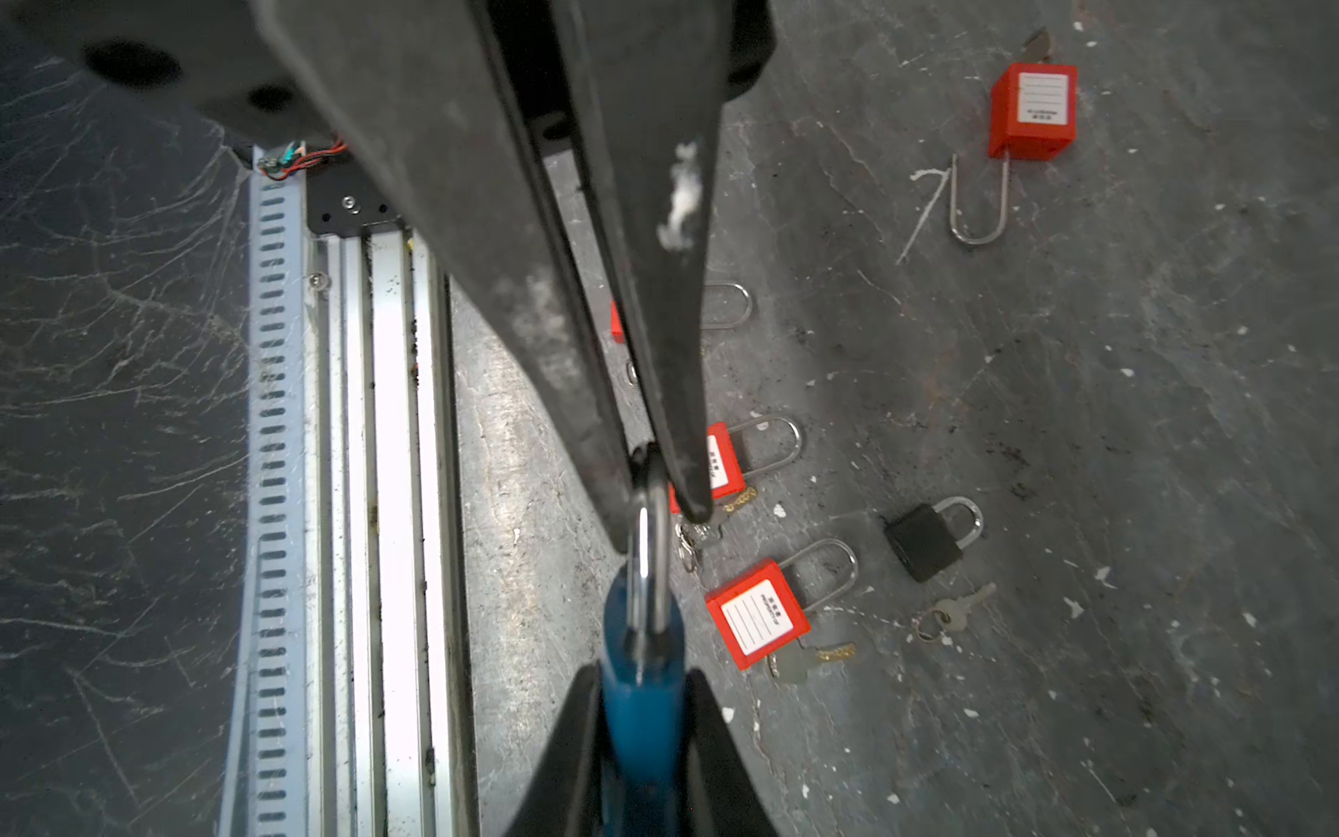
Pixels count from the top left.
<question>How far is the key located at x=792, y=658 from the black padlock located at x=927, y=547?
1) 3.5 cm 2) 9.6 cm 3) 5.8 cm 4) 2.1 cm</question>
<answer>2</answer>
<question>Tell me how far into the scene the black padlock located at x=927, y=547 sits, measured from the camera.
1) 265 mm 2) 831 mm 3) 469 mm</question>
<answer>1</answer>
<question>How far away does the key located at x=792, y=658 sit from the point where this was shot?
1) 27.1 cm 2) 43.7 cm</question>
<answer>1</answer>
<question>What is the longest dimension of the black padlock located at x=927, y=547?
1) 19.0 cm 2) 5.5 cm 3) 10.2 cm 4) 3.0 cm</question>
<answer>2</answer>
